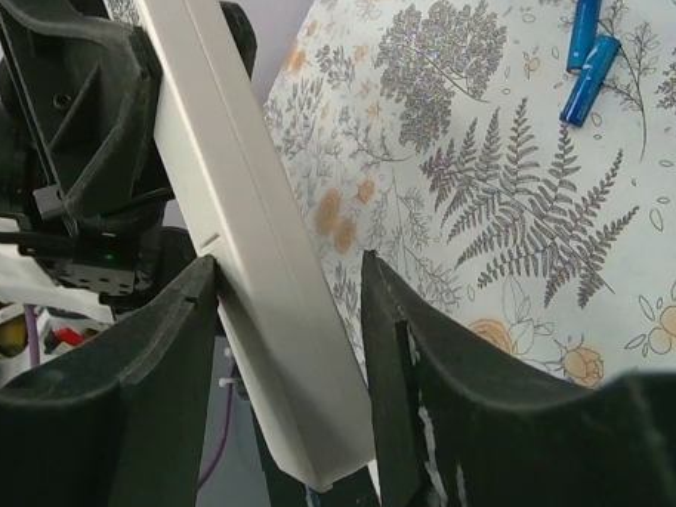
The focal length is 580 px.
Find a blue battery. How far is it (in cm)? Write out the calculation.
Location: (604, 50)
Edges: (570, 123), (610, 37)
Size in pixels = sqrt((610 - 570)^2 + (123 - 37)^2) = 95 px
Real size: about 4.2 cm
Distance from the camera = focal length * real size / size in pixels = 580 * 4.2 / 95 = 25.6 cm
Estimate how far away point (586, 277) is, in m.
0.254
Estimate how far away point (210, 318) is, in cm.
11.9
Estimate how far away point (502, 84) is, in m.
0.335
